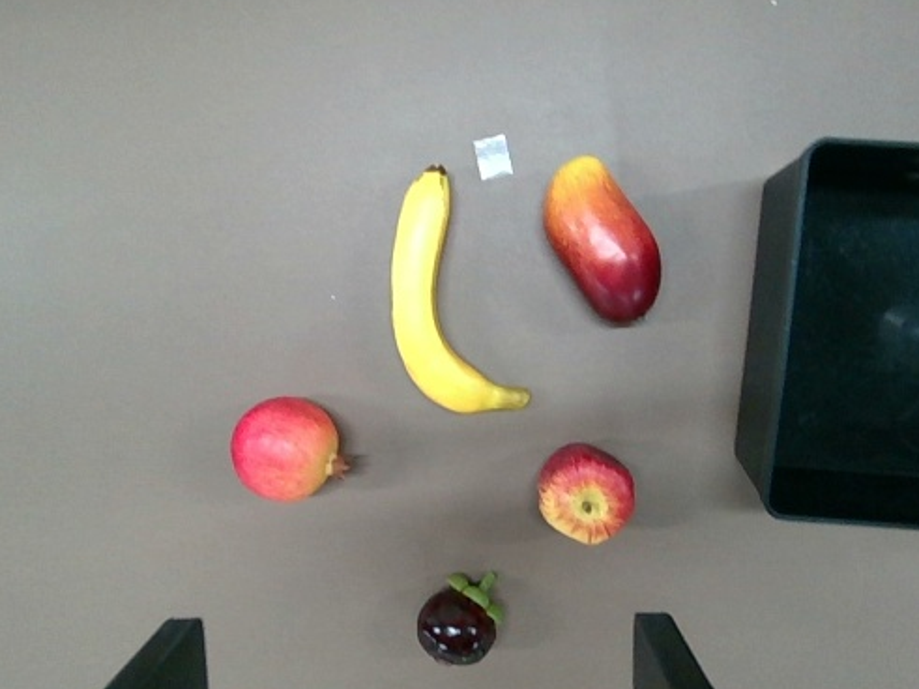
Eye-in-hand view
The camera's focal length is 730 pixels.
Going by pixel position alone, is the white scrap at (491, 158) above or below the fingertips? above
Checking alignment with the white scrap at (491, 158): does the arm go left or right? right
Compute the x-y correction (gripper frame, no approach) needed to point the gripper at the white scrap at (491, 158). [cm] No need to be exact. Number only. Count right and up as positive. 3, 18
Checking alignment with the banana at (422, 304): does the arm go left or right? left
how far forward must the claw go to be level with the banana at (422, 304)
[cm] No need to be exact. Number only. 38
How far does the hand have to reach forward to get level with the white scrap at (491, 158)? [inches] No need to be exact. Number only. 16
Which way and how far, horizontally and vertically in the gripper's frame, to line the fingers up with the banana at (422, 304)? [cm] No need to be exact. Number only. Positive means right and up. -3, 7
